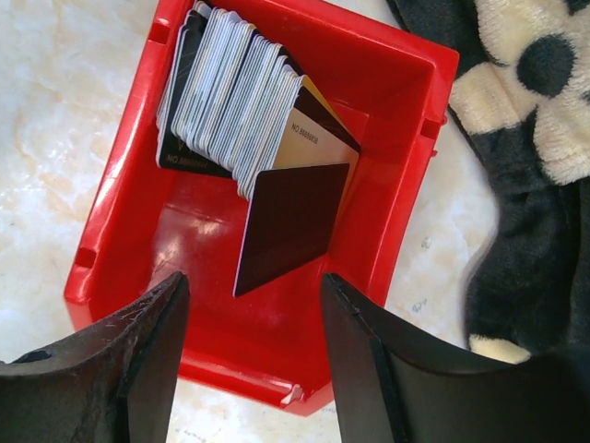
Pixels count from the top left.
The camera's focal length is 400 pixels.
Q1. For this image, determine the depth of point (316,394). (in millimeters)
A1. 182 millimeters, roughly.

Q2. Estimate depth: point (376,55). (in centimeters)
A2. Roughly 16.4 centimeters.

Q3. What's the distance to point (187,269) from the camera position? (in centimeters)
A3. Looks like 22.2 centimeters.

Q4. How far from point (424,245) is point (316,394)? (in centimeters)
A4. The distance is about 11.3 centimeters.

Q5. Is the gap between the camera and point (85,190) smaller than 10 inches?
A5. yes

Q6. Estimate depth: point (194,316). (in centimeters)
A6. Estimated at 22.2 centimeters.

